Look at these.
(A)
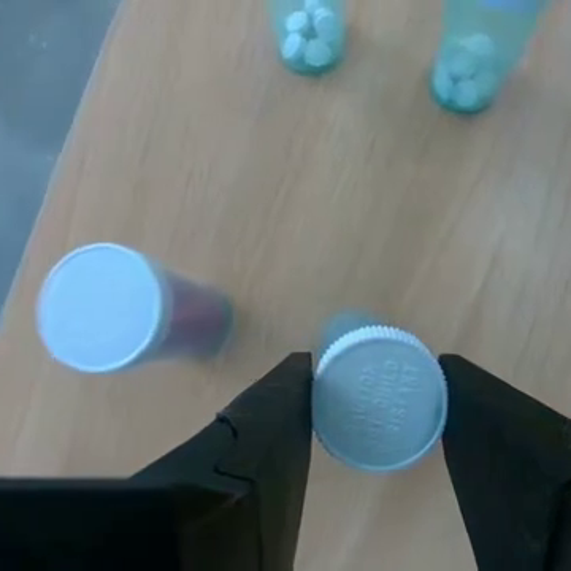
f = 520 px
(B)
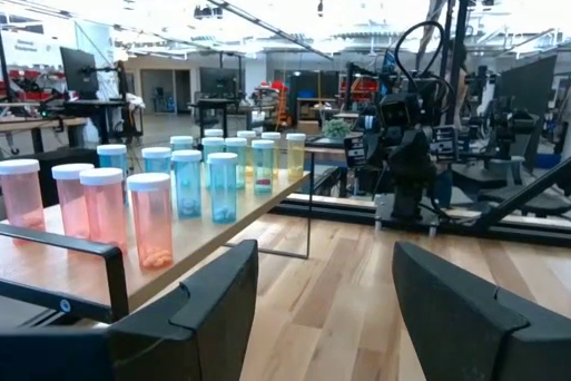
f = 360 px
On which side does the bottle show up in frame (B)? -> left
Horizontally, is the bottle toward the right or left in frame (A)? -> right
